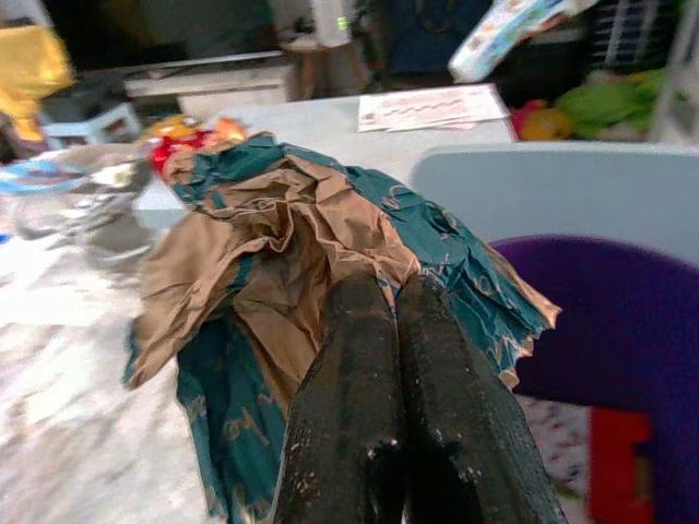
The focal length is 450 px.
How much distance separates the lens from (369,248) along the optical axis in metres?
0.111

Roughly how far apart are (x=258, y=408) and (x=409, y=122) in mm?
919

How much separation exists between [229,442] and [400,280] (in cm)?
7.4

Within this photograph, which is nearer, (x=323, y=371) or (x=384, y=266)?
(x=323, y=371)

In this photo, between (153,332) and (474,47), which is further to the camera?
(474,47)

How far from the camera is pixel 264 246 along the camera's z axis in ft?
0.399

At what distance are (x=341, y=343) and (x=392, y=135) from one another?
0.913 m

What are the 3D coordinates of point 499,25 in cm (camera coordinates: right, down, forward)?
(39.4, -62.9, 118.4)

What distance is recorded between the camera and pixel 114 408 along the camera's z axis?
3.453 feet

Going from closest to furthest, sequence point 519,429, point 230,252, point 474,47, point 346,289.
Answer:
point 519,429, point 346,289, point 230,252, point 474,47

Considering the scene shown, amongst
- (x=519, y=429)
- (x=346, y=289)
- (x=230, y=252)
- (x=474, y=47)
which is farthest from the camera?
(x=474, y=47)

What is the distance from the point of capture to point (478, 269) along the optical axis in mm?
131

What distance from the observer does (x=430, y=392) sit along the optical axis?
0.061 m

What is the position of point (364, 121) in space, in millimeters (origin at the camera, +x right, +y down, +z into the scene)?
(27, -314, 1003)

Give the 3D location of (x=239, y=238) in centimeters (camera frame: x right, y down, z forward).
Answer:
(-3.2, -0.6, 12.7)

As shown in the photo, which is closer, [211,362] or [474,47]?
[211,362]

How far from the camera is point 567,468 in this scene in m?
0.490

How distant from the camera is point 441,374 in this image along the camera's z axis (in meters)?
0.063

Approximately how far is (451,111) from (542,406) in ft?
2.238

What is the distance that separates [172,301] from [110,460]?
1.032 m

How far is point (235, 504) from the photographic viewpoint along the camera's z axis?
0.404 ft

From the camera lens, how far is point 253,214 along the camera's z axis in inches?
4.95
